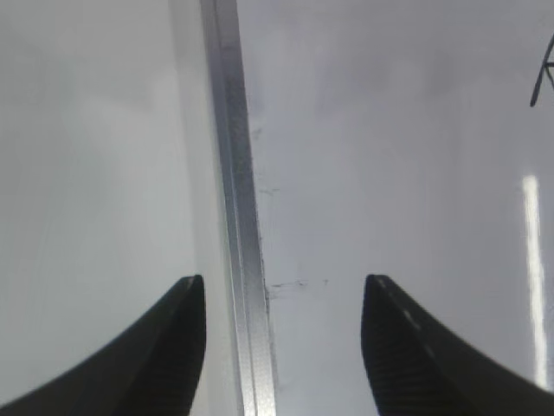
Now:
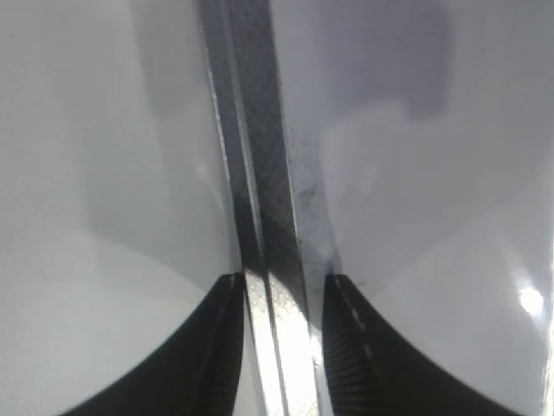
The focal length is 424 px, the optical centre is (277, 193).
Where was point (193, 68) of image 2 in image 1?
[203, 76]
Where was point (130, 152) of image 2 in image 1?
[166, 116]
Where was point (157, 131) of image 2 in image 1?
[182, 107]
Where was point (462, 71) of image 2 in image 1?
[341, 88]
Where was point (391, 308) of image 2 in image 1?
[309, 222]
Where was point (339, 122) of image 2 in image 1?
[277, 108]
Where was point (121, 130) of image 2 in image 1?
[163, 105]
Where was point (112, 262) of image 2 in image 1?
[148, 178]
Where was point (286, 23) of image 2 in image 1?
[250, 57]
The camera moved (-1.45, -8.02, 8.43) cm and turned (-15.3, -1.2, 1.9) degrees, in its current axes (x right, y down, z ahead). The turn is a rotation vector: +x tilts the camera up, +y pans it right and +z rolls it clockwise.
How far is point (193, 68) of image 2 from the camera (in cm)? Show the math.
Same point in image 1: (203, 76)
Lens distortion: small
Corrected for the turn = (203, 76) rotated by (15.3, 1.2, -1.9) degrees = (198, -55)
Parallax in y = -55 − 68 = -123 px
Pixels from centre = -55 − 193 = -248 px
Depth = (focal length × move down − pixels from centre × move ahead) / parallax = (424 × (-8.02) − (-248) × 8.43) / (-123) = (-3400.48 − (-2090.64)) / (-123) = -1309.84 / (-123) = 10.6 cm
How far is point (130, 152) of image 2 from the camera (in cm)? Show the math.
Same point in image 1: (166, 116)
Lens distortion: small
Corrected for the turn = (166, 116) rotated by (15.3, 1.2, -1.9) degrees = (161, -5)
Parallax in y = -5 − 152 = -157 px
Pixels from centre = -5 − 193 = -198 px
Depth = (focal length × move down − pixels from centre × move ahead) / parallax = (424 × (-8.02) − (-198) × 8.43) / (-157) = (-3400.48 − (-1669.14)) / (-157) = -1731.34 / (-157) = 11.0 cm
